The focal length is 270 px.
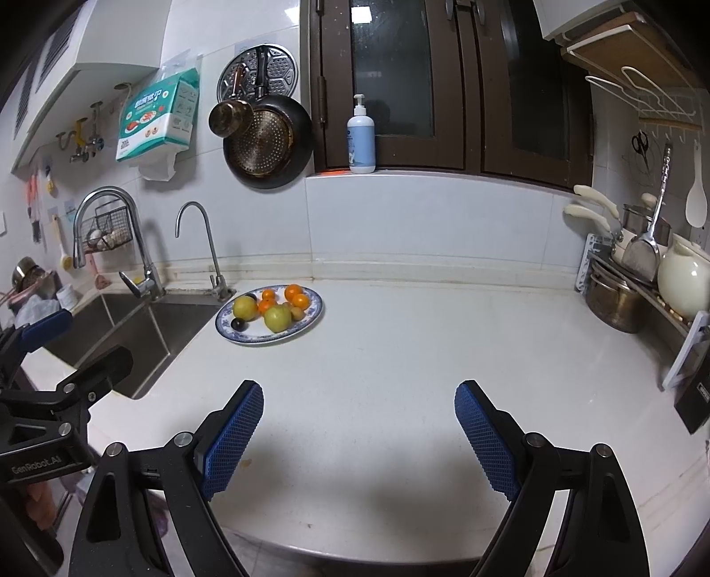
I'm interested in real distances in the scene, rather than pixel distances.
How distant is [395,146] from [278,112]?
277mm

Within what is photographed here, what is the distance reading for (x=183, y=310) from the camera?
23.70 inches

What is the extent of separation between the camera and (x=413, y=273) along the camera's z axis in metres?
0.625

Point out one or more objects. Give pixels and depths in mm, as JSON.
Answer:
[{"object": "steel sink", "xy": [133, 337], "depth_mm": 501}]

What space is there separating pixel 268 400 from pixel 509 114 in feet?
2.515

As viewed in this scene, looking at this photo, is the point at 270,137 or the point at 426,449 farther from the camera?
the point at 270,137

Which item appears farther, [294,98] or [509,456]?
[294,98]

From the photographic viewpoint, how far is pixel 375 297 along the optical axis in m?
0.576

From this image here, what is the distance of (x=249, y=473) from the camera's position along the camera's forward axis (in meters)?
0.240

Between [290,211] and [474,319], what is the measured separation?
0.465 meters

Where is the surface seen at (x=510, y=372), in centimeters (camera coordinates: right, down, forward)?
(22.9, 10.2, 36.0)

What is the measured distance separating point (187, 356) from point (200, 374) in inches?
2.61

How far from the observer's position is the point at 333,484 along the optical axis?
0.774 ft

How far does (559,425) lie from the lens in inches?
10.25

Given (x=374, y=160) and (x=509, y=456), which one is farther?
(x=374, y=160)

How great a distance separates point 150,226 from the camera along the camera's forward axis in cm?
65.0

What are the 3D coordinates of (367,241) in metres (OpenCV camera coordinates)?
(0.018, -0.145, 0.616)

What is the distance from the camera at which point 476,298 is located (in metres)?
0.562
